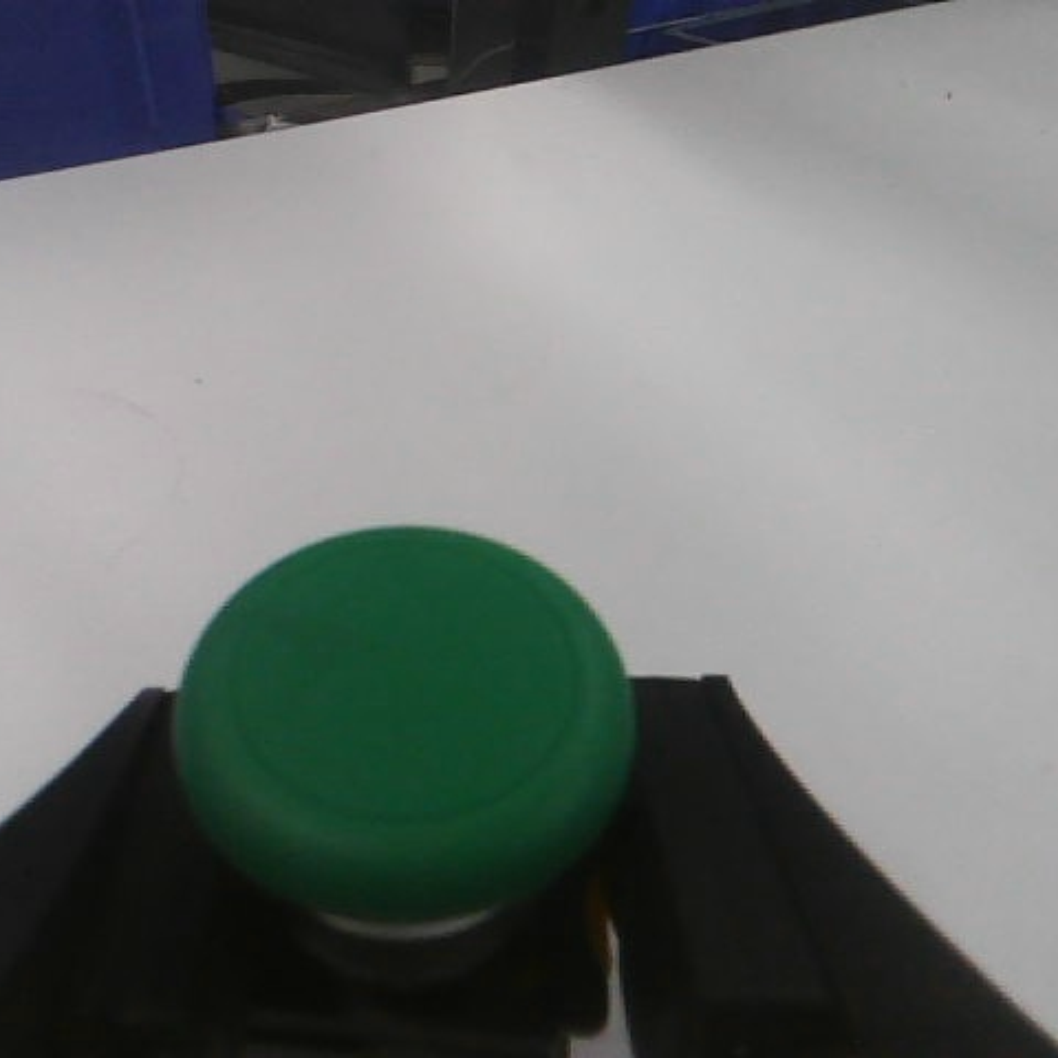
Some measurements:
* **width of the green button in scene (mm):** 35
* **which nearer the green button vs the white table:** green button
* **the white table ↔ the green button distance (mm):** 183
